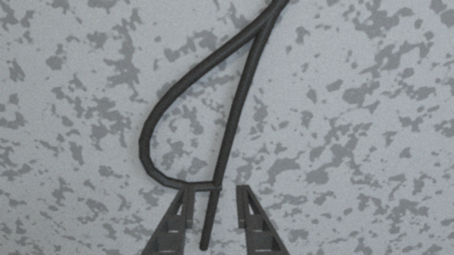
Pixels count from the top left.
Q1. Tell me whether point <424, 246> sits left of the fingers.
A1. No

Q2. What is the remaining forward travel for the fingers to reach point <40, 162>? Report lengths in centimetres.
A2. 6.2 cm

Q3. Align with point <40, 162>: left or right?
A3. Left

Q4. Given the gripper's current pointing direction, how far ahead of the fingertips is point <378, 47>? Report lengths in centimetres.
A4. 5.4 cm

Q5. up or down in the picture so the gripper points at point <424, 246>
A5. Down

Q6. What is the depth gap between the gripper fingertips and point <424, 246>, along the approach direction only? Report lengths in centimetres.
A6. 5.2 cm

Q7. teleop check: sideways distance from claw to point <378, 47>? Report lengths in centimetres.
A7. 8.1 cm to the right

